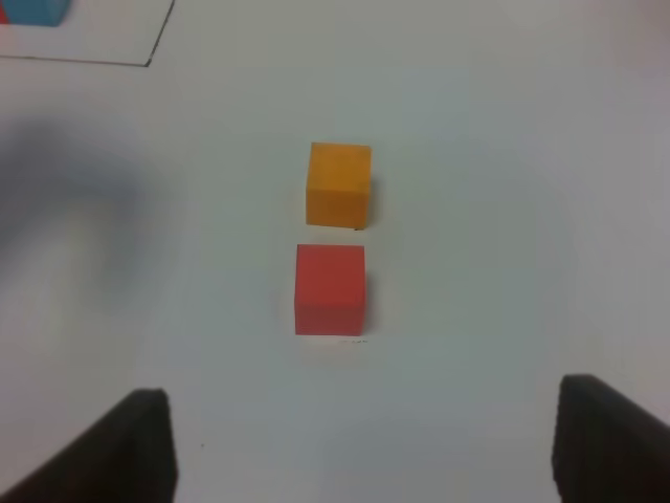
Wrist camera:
Is pixel column 417, row 356 located more distant from the camera compared to pixel column 544, row 179? Format: JSON
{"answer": false}
Tell me the distance between the camera and the orange block near column 337, row 183. In cm, please. Format: JSON
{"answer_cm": 40.4}
Find the distance between pixel column 337, row 108 and the camera. In cm, please. Format: JSON
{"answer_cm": 51.0}
80 cm — is pixel column 389, row 431 closer than that to the camera? Format: JSON
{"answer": true}
does the camera sit more than 82 cm from pixel column 302, row 237
Format: JSON
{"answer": false}
I'd like the distance from the camera to pixel column 385, row 204. In cm, please. Format: JSON
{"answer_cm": 45.0}
